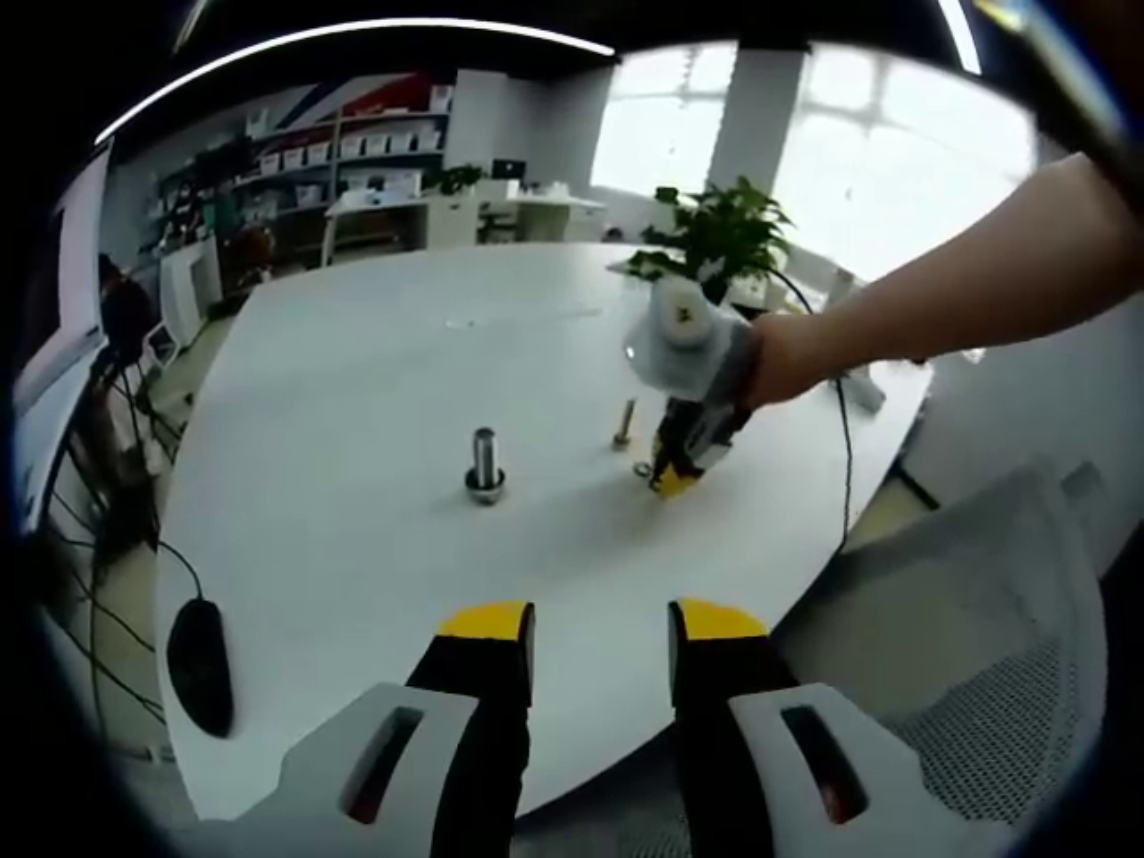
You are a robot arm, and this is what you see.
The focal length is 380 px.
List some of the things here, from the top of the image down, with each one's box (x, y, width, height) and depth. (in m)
- black computer monitor: [492, 159, 34, 22], 2.916 m
- green potted plant: [427, 164, 59, 33], 2.532 m
- green potted plant: [626, 177, 166, 127], 0.838 m
- white desk: [320, 191, 286, 75], 3.224 m
- white desk: [159, 245, 771, 574], 0.330 m
- silver metal bolt: [472, 427, 27, 63], 0.281 m

